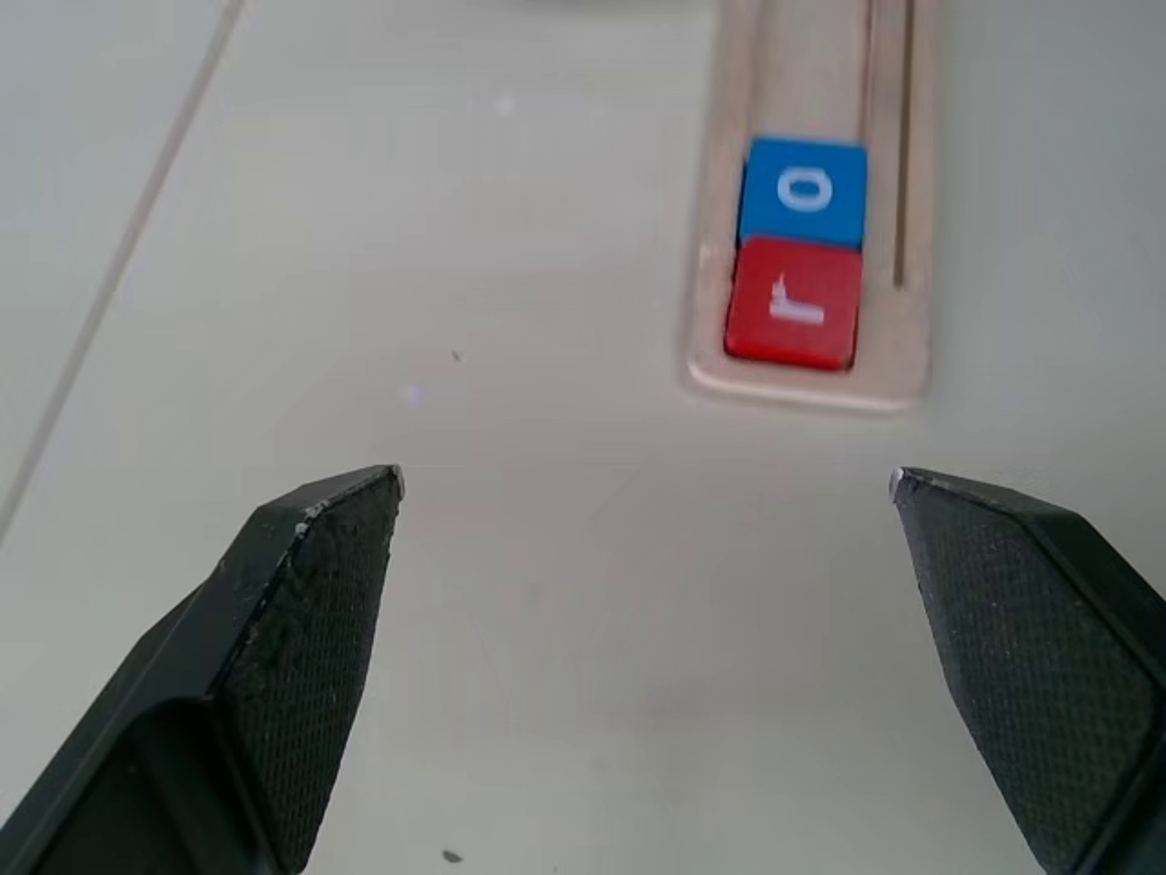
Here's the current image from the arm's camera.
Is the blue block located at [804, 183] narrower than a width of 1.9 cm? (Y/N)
N
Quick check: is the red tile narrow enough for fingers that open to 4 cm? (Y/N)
Y
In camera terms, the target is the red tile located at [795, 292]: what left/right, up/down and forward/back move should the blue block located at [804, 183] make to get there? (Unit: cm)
0.5 to the left / 2.9 down / 0.8 back
